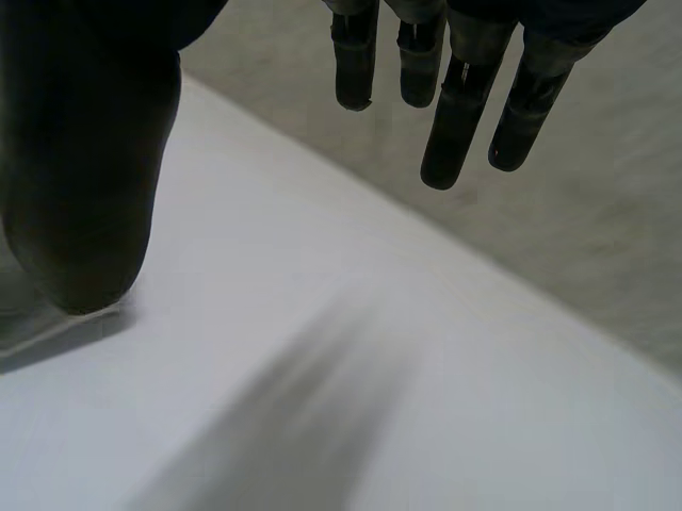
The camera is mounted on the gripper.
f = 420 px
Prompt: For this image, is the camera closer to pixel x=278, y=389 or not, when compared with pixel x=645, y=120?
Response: Yes.

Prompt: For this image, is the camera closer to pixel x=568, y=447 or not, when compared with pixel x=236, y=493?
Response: No.

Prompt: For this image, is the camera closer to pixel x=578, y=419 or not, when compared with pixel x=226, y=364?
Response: No.

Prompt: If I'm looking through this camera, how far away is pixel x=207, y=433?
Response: 28.4 cm.

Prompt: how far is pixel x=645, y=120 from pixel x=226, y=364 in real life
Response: 57.4 cm.

